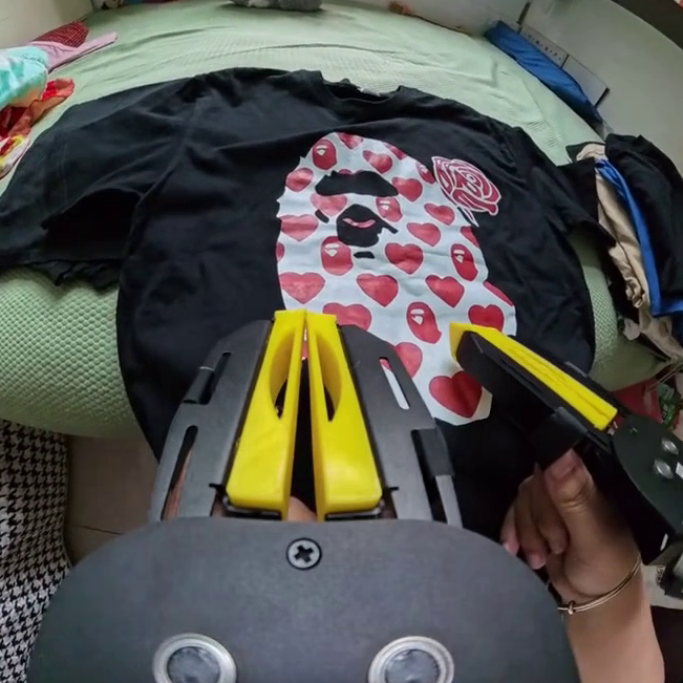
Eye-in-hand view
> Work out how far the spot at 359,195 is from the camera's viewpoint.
Roughly 36.1 centimetres
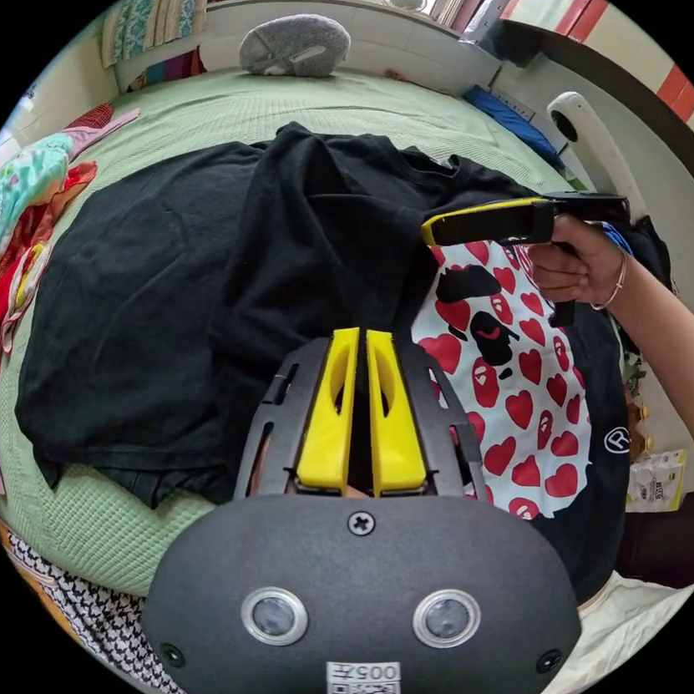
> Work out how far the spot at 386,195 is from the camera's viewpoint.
Roughly 27.8 centimetres
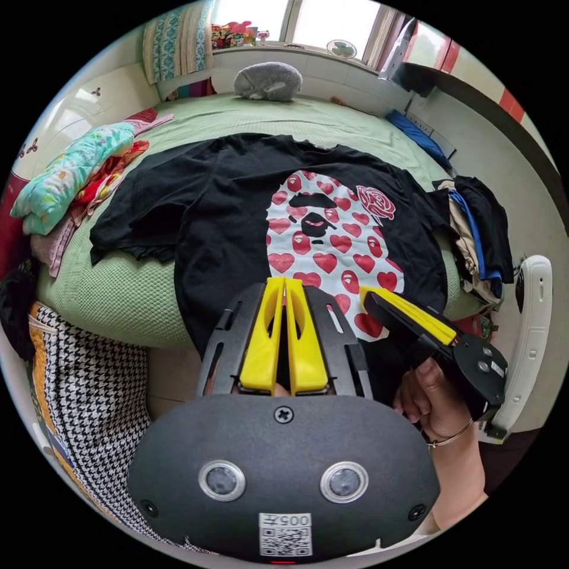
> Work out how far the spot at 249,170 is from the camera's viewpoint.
Roughly 35.0 centimetres
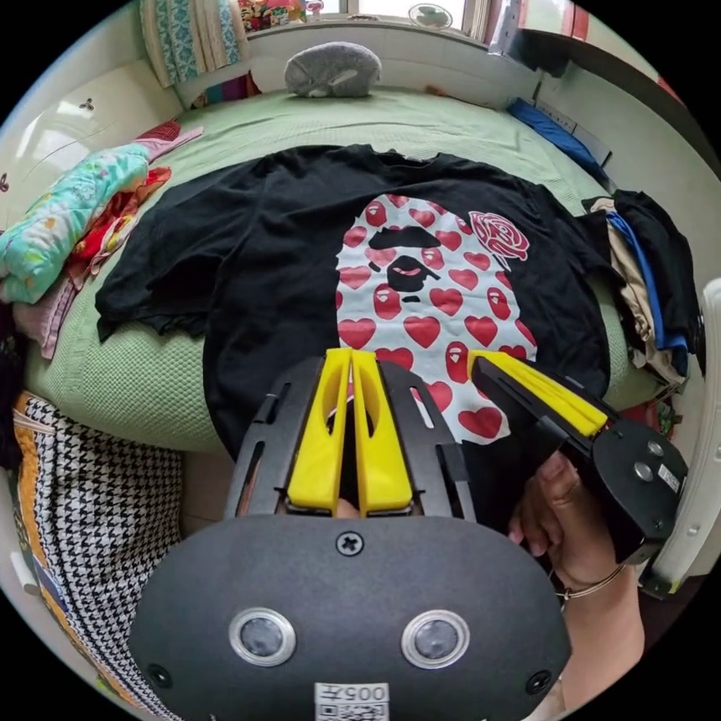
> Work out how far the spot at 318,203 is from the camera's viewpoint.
Roughly 35.1 centimetres
